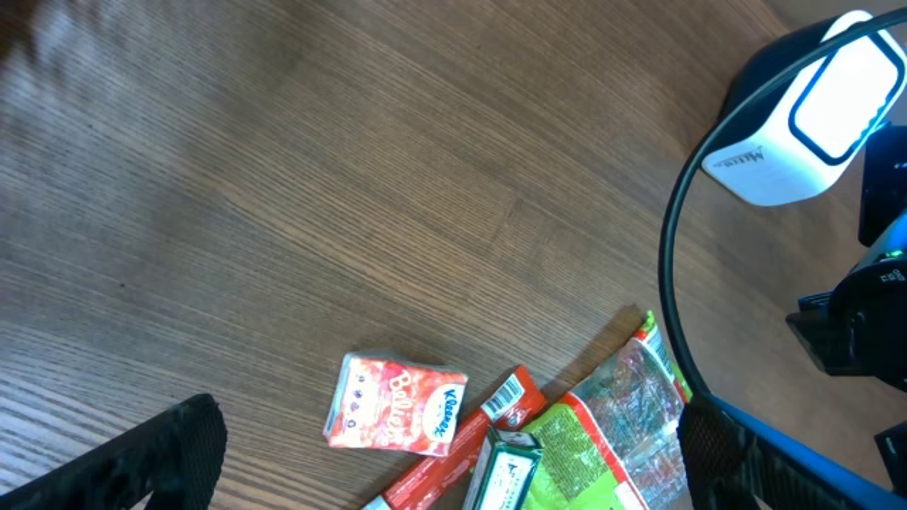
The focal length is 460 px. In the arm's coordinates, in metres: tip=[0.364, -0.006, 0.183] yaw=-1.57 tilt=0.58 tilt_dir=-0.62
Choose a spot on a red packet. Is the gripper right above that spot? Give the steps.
Red packet: at (398, 397)
Where the gripper would land: (336, 314)
Error right in the image ≈ 0.031 m
Error up in the image ≈ -0.044 m
Image right, in the arm's axes = (cos(yaw), sin(yaw)) = (cos(-1.57), sin(-1.57)) = (0.001, -1.000)
Image up, in the arm's axes = (-sin(yaw), cos(yaw)) = (1.000, 0.001)
Move = error right · image right + error up · image up = 0.031 · (0.001, -1.000) + (-0.044) · (1.000, 0.001) = (-0.044, -0.031) m
New position = tip + move = (0.364, -0.006) + (-0.044, -0.031) = (0.320, -0.037) m
Distance to move = √((-0.044)² + (-0.031)²) = 0.054 m
Lined up (within 0.02 m)? 0.054 ≥ 0.02, so no
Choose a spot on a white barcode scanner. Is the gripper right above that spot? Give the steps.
White barcode scanner: at (791, 143)
Where the gripper would land: (336, 314)
Error right in the image ≈ 0.314 m
Error up in the image ≈ 0.121 m
Image right, in the arm's axes = (cos(yaw), sin(yaw)) = (cos(-1.57), sin(-1.57)) = (0.001, -1.000)
Image up, in the arm's axes = (-sin(yaw), cos(yaw)) = (1.000, 0.001)
Move = error right · image right + error up · image up = 0.314 · (0.001, -1.000) + 0.121 · (1.000, 0.001) = (0.121, -0.314) m
New position = tip + move = (0.364, -0.006) + (0.121, -0.314) = (0.485, -0.320) m
Distance to move = √(0.121² + (-0.314)²) = 0.337 m
Lined up (within 0.02 m)? 0.337 ≥ 0.02, so no
